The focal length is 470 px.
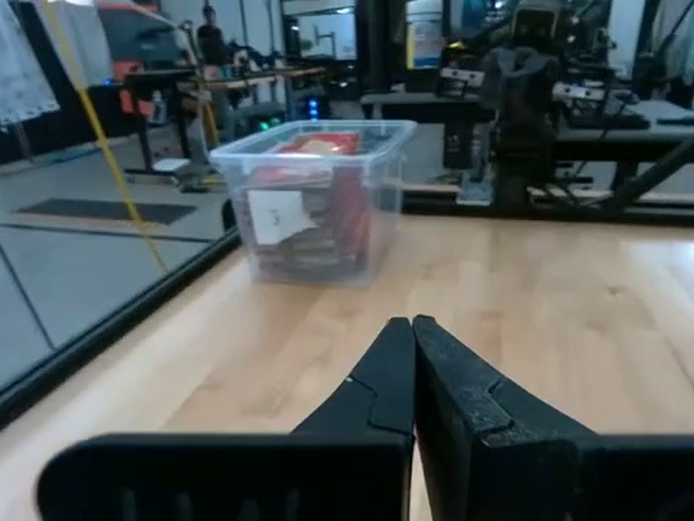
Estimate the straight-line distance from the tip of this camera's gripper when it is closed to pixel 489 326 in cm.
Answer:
34.5

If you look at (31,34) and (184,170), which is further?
(31,34)

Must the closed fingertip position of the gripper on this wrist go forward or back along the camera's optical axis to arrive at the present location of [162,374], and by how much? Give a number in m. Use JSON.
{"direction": "forward", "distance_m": 0.284}

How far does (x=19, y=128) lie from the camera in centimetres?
516.5

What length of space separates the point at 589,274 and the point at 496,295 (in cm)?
12.3

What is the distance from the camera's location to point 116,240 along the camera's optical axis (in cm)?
313.4

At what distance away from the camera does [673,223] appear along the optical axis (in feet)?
2.073

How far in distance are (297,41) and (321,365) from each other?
5059mm

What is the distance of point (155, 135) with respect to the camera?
480.9 cm

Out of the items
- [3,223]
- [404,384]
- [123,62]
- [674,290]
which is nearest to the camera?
[404,384]

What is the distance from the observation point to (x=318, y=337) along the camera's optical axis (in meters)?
0.430

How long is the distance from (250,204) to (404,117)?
2.185 feet

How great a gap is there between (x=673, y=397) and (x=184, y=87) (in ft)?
15.110

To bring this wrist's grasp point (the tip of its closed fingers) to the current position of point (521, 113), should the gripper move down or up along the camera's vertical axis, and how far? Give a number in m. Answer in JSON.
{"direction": "up", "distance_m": 0.169}

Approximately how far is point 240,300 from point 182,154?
14.821 ft

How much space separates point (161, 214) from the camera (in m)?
3.565

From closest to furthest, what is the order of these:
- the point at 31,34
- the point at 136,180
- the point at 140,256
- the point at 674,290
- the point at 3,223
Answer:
the point at 674,290 < the point at 140,256 < the point at 3,223 < the point at 136,180 < the point at 31,34

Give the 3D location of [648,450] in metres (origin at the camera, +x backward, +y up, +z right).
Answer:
(-0.033, -0.014, 0.022)

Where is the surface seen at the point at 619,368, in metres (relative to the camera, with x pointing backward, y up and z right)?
(-0.363, -0.087, 0.219)

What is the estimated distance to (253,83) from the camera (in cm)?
462.9

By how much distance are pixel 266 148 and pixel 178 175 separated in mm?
3959

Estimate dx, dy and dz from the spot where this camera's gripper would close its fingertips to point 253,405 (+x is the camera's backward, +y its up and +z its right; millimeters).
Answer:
(-243, -88, -85)

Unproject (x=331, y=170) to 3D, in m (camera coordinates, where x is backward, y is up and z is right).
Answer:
(-0.450, 0.086, -0.014)

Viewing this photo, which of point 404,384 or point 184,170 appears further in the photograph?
point 184,170

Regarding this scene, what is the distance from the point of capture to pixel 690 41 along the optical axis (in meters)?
5.330

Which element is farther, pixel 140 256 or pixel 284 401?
pixel 140 256

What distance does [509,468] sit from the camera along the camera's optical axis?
0.049m
